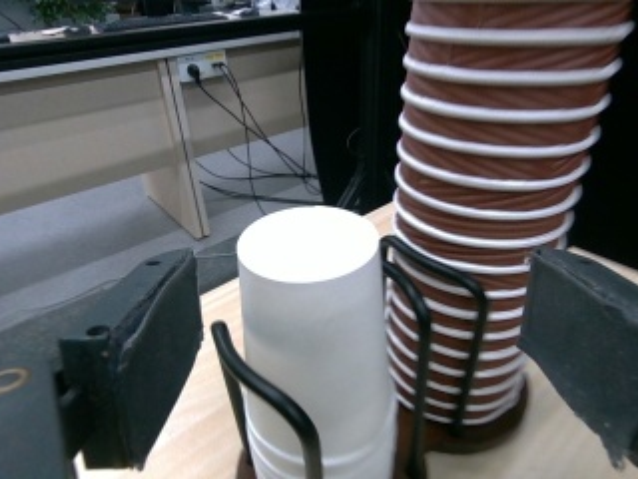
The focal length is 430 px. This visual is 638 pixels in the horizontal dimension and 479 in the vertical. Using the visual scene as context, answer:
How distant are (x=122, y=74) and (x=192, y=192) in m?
0.448

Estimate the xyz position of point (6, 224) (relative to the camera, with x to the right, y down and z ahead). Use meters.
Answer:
(-1.340, -0.064, 1.869)

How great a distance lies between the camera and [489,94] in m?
0.164

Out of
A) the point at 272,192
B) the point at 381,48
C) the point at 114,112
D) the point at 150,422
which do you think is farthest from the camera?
the point at 272,192

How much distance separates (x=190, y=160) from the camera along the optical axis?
1514 mm

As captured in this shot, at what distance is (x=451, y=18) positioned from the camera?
0.160 m

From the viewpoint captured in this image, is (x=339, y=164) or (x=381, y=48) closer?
(x=381, y=48)

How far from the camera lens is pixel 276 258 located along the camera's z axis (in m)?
0.155

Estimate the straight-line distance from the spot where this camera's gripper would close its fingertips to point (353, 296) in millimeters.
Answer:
42

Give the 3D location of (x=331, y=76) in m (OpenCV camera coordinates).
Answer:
(0.039, -0.480, 1.278)

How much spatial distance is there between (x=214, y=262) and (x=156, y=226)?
1.435 ft

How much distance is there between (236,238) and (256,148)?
22.27 inches

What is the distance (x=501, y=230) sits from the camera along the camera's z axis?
189 mm

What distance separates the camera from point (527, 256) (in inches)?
7.73

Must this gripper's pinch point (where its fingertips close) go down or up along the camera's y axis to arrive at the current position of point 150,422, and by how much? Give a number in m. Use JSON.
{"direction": "down", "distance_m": 0.024}

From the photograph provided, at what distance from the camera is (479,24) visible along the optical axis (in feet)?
0.504

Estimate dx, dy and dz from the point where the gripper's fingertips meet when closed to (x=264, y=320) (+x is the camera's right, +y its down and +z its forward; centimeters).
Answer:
(-3.1, 2.2, 4.4)

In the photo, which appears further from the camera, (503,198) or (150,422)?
(503,198)

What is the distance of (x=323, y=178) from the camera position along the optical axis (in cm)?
148.6

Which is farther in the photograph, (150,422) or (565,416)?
(565,416)

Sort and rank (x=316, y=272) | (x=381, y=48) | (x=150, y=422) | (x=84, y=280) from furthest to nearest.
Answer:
(x=84, y=280) → (x=381, y=48) → (x=316, y=272) → (x=150, y=422)

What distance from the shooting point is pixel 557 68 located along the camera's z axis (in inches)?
6.06

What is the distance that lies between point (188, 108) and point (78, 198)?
96.6cm

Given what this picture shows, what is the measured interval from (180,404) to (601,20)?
1.012ft

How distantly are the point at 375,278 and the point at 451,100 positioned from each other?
0.078 meters

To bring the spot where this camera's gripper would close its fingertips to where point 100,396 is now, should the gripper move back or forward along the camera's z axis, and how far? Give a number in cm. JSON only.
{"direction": "back", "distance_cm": 4.8}

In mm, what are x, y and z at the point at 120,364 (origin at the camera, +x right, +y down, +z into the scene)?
(-30, 19, 66)
